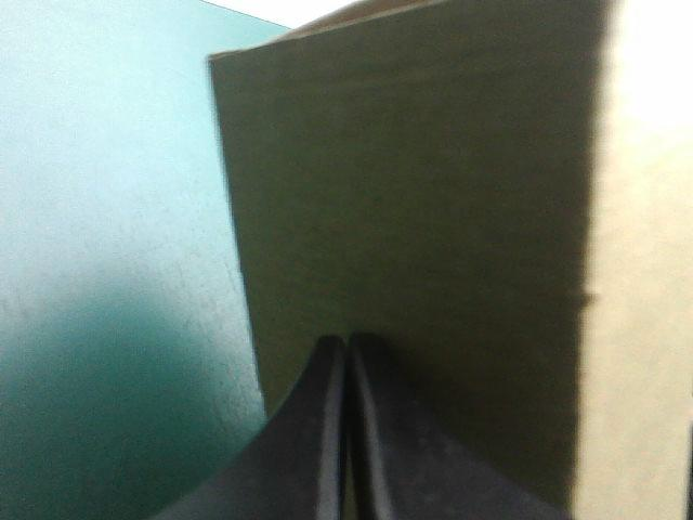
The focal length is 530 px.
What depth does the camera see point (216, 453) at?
37.2cm
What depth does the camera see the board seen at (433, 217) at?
9.7cm
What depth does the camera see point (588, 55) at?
7.2cm
